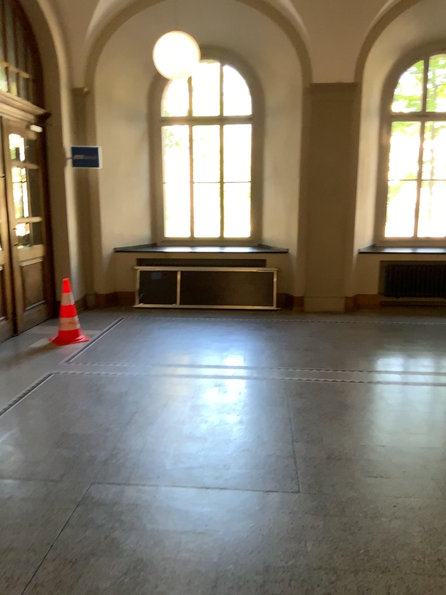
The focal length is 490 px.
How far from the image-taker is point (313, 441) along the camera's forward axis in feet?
11.1

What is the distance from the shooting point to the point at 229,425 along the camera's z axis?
3.62 metres

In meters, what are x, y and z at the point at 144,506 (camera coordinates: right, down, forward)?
(-0.42, 1.15, 2.64)

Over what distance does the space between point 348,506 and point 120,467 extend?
1362 millimetres

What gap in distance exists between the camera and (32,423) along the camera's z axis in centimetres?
364

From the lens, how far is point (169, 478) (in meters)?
2.91

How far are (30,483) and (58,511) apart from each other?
362 millimetres

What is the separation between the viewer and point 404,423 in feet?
12.0

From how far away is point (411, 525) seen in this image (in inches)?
98.4

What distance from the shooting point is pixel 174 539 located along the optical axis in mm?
2389

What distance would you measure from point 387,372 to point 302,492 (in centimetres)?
232

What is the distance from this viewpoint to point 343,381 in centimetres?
451

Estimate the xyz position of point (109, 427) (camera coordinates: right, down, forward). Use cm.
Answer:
(-82, 99, 357)

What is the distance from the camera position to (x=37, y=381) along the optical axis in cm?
446

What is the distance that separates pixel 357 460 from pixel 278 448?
51 centimetres

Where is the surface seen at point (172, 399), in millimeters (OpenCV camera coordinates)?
(-414, 898, 4082)
